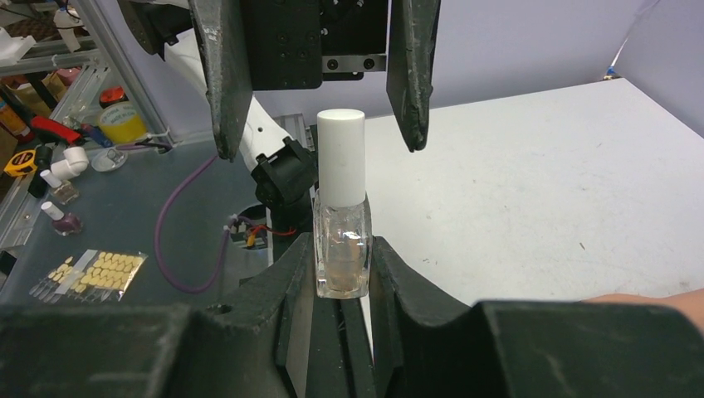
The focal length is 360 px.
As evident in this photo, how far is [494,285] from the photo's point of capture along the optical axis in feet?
1.66

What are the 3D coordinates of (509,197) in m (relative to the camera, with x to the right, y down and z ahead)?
(0.272, -0.001, 0.611)

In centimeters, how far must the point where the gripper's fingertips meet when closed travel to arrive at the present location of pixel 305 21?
10.9

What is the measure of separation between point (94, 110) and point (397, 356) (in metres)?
1.03

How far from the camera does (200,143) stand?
756mm

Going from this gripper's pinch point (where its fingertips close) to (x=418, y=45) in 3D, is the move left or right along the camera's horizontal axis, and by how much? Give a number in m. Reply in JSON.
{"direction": "right", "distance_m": 0.028}

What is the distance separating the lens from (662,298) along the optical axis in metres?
0.48

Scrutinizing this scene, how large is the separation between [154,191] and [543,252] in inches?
26.64

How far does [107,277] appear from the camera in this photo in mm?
552

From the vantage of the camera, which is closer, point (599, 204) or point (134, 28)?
point (134, 28)

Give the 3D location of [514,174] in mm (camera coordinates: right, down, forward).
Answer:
(296, -43, 645)

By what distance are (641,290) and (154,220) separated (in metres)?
0.76

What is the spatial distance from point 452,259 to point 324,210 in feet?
1.49

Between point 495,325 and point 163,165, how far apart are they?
0.79 meters

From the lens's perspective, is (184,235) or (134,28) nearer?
(134,28)

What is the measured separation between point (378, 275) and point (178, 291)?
51.7 centimetres

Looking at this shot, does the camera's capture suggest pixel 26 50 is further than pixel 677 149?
Yes

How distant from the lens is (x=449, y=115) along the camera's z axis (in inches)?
30.33

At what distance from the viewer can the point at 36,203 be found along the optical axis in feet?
2.20

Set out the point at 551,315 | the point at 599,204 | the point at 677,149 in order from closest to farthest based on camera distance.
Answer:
the point at 551,315
the point at 599,204
the point at 677,149

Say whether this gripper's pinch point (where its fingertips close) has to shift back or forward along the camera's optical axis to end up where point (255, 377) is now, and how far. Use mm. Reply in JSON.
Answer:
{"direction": "back", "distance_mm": 94}

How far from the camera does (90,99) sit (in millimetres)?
892

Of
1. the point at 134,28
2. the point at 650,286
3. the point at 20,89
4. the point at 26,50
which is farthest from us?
the point at 20,89

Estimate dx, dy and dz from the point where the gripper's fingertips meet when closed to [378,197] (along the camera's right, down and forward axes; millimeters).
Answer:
(53, -19, 482)

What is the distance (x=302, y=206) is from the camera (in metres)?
0.56

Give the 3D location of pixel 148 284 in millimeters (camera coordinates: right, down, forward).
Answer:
(-305, 131, 541)

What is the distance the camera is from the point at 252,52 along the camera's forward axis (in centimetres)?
18.0
